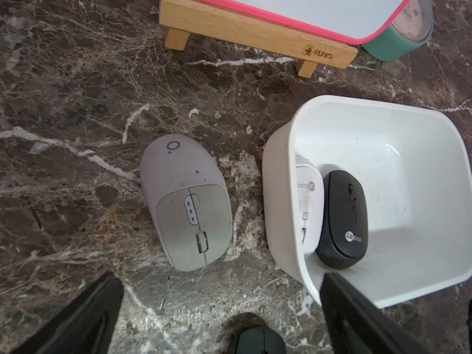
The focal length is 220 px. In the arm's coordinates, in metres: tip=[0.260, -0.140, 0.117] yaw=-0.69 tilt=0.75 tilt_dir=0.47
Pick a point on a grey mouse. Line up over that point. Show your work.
Grey mouse: pixel (187, 202)
Going straight down, the gripper lands at: (185, 251)
Offset right in the picture ≈ -0.003 m
Offset up in the picture ≈ 0.035 m
Picture right, in the arm's axes = (cos(yaw), sin(yaw)) = (cos(-0.69), sin(-0.69)) = (0.771, -0.637)
Picture up, in the arm's axes = (-sin(yaw), cos(yaw)) = (0.637, 0.771)
Move = offset right · picture right + offset up · picture up = -0.003 · (0.771, -0.637) + 0.035 · (0.637, 0.771) = (0.020, 0.029) m
Goal = tip + move = (0.260, -0.140) + (0.020, 0.029) = (0.280, -0.111) m
Length of the move = √(0.020² + 0.029²) = 0.035 m
Lined up to begin with (within 0.02 m)? 0.035 ≥ 0.02, so no
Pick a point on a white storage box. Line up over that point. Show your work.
White storage box: pixel (282, 208)
Going straight down, the gripper lands at: (185, 251)
Offset right in the picture ≈ 0.071 m
Offset up in the picture ≈ 0.030 m
Picture right, in the arm's axes = (cos(yaw), sin(yaw)) = (cos(-0.69), sin(-0.69)) = (0.771, -0.637)
Picture up, in the arm's axes = (-sin(yaw), cos(yaw)) = (0.637, 0.771)
Move = offset right · picture right + offset up · picture up = 0.071 · (0.771, -0.637) + 0.030 · (0.637, 0.771) = (0.074, -0.022) m
Goal = tip + move = (0.260, -0.140) + (0.074, -0.022) = (0.334, -0.162) m
Length of the move = √(0.074² + (-0.022)²) = 0.077 m
Lined up to begin with (within 0.02 m)? 0.077 ≥ 0.02, so no
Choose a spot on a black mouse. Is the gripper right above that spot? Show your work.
Black mouse: pixel (342, 218)
Going straight down, the gripper lands at: (185, 251)
Offset right in the picture ≈ 0.155 m
Offset up in the picture ≈ 0.021 m
Picture right, in the arm's axes = (cos(yaw), sin(yaw)) = (cos(-0.69), sin(-0.69)) = (0.771, -0.637)
Picture up, in the arm's axes = (-sin(yaw), cos(yaw)) = (0.637, 0.771)
Move = offset right · picture right + offset up · picture up = 0.155 · (0.771, -0.637) + 0.021 · (0.637, 0.771) = (0.133, -0.083) m
Goal = tip + move = (0.260, -0.140) + (0.133, -0.083) = (0.393, -0.223) m
Length of the move = √(0.133² + (-0.083)²) = 0.157 m
Lined up (within 0.02 m)? 0.157 ≥ 0.02, so no
